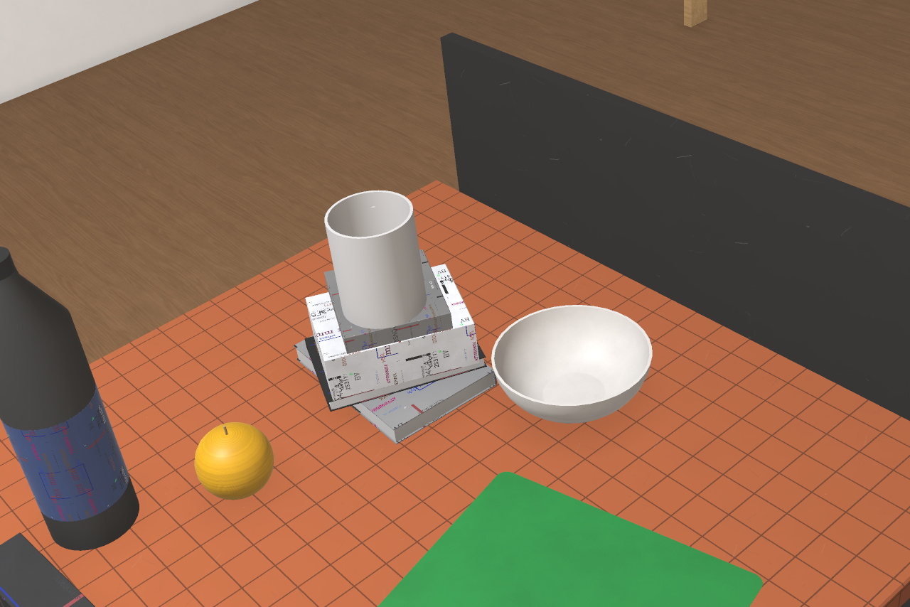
Depth reading at pixel (x=190, y=69)?
Answer:
Approximately 410 cm
What's the length of the vector from the bowl at (x=572, y=362) to the mug at (x=376, y=261)?
Answer:
Approximately 26 cm
Find the distance between pixel (x=520, y=340) and pixel (x=659, y=322).
Answer:
Approximately 17 cm
Do you think pixel (x=520, y=340) or pixel (x=401, y=59) is closer to the camera?
Answer:
Pixel (x=520, y=340)
